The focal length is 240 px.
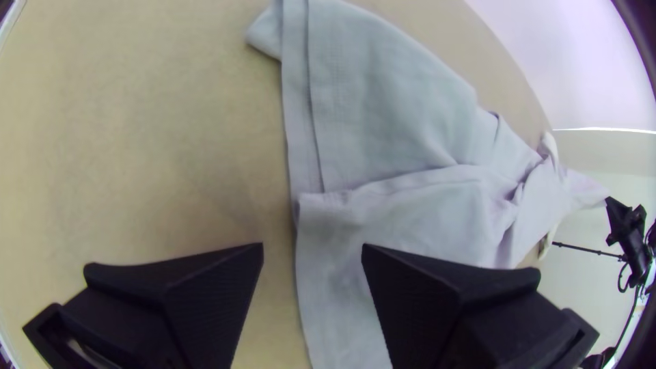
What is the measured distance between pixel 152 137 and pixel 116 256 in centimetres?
6.6

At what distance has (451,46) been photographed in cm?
17.9

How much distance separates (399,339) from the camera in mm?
66

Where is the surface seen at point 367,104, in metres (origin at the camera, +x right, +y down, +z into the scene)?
(0.031, -0.046, 0.120)

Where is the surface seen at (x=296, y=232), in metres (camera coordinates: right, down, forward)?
(-0.008, 0.024, 0.126)

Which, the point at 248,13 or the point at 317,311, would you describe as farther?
the point at 317,311

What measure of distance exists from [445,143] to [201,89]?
0.482 ft

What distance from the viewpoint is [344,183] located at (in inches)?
4.93

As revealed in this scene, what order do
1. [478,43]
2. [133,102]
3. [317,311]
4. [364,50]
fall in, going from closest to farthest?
[133,102], [364,50], [317,311], [478,43]

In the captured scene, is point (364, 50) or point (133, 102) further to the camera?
point (364, 50)

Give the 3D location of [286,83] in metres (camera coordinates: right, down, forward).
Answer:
(-0.013, -0.057, 0.117)

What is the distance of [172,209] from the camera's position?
10.1cm

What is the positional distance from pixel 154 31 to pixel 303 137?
109 millimetres

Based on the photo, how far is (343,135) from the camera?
0.122 m

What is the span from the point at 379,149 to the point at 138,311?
0.417 ft

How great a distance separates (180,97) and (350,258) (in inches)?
4.88

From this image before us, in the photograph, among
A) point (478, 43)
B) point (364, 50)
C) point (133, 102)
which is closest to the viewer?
point (133, 102)

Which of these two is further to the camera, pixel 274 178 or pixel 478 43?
pixel 478 43

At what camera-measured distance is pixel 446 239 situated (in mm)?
137

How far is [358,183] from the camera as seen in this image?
4.99 inches

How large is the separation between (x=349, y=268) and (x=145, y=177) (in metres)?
0.119

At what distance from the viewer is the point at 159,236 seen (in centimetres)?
9.8

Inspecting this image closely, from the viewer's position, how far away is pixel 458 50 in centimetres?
18.5
